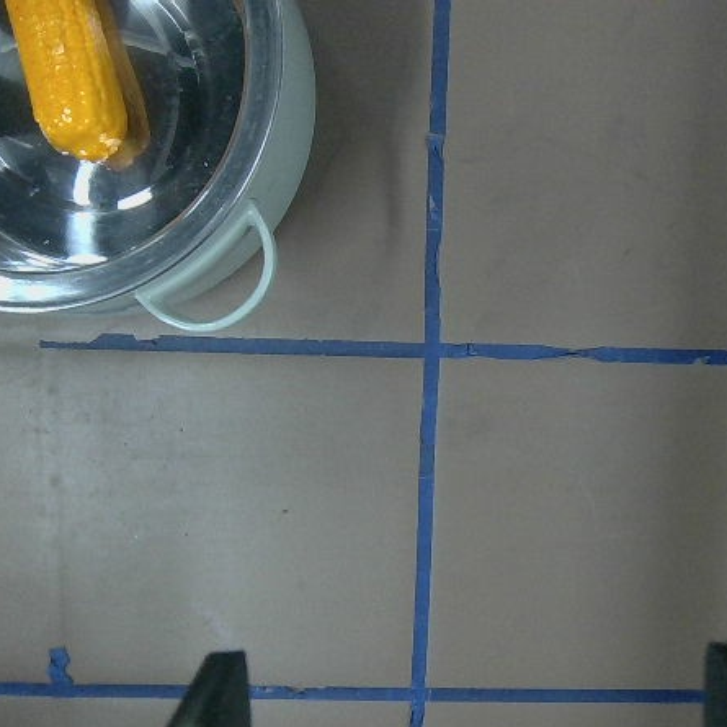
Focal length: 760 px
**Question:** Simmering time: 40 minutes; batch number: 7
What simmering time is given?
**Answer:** The simmering time given is 40 minutes.

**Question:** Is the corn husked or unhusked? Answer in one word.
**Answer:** Husked

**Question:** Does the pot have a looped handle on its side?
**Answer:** Yes, the pot has a looped handle on its side.

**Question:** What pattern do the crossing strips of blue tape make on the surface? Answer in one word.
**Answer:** Grid

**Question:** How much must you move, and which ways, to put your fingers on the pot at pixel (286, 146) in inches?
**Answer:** 3.1 inches left; 6.2 inches up; 9.2 inches forward.

